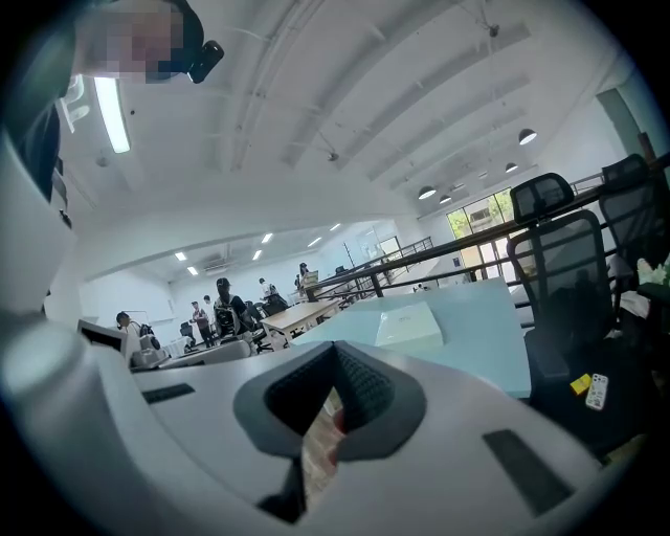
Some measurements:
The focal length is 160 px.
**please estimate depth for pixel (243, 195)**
2.44 m.

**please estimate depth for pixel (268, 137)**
2.22 m.

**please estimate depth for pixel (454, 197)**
5.18 m.

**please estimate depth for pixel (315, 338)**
0.97 m.

